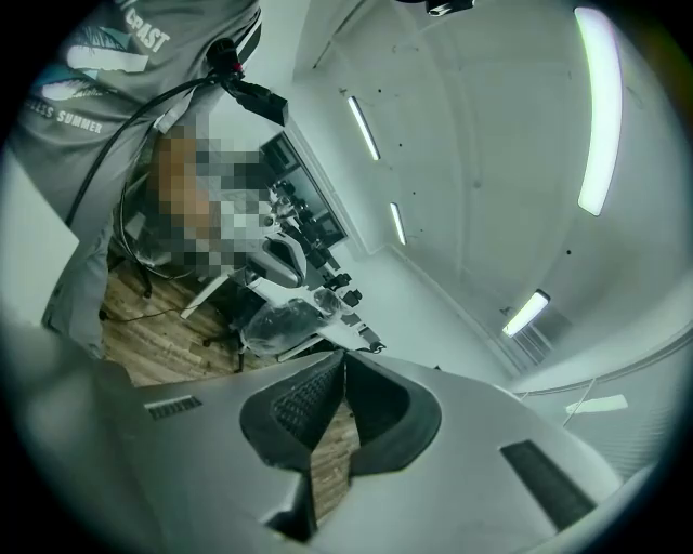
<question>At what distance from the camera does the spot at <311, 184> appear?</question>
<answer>Around 424.2 centimeters</answer>
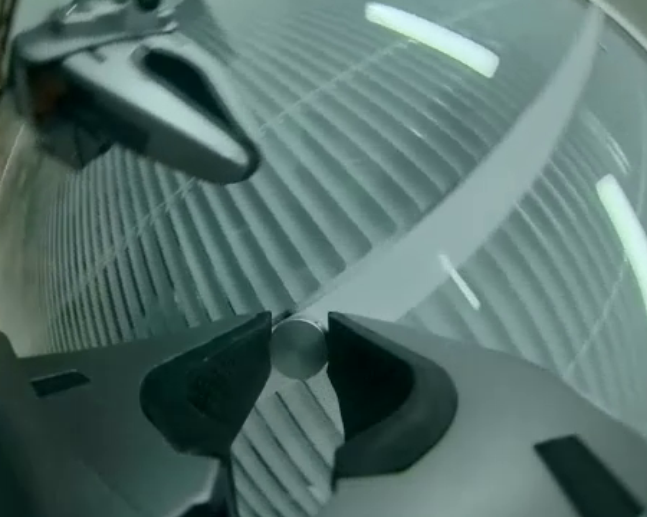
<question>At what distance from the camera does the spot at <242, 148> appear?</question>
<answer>Around 8.6 centimeters</answer>
